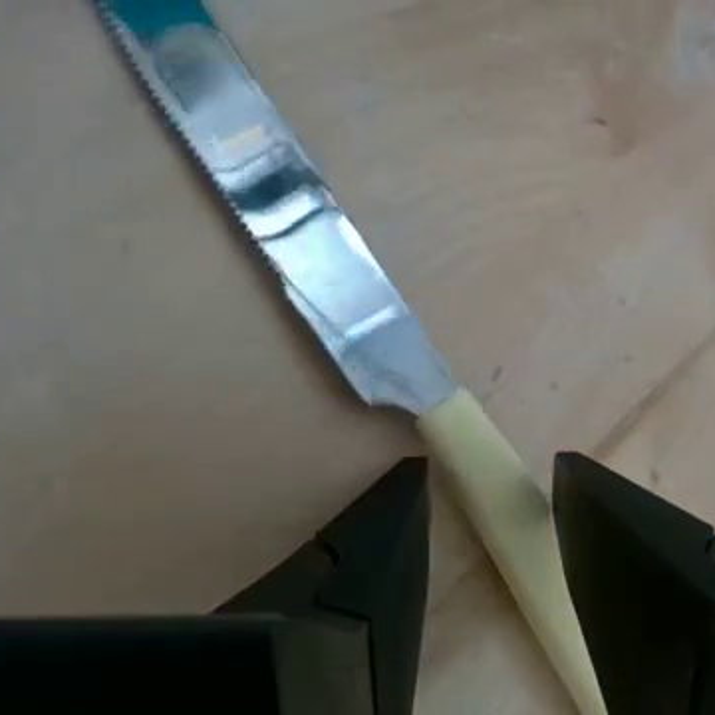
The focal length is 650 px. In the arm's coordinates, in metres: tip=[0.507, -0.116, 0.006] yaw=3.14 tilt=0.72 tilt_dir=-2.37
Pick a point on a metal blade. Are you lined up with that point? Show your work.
Metal blade: pixel (281, 209)
Going straight down, the gripper lands at: (480, 476)
Error right in the picture ~ -0.035 m
Error up in the picture ~ 0.043 m
Picture right, in the arm's axes = (cos(yaw), sin(yaw)) = (cos(3.14), sin(3.14)) = (-1.000, 0.002)
Picture up, in the arm's axes = (-sin(yaw), cos(yaw)) = (-0.002, -1.000)
Move = error right * picture right + error up * picture up = -0.035 * (-1.000, 0.002) + 0.043 * (-0.002, -1.000) = (0.035, -0.043) m
Target = tip + move = (0.507, -0.116) + (0.035, -0.043) = (0.542, -0.159) m
Distance to move = sqrt(0.035**2 + (-0.043)**2) = 0.055 m
Lined up (within 0.02 m)? 0.055 >= 0.02, so no
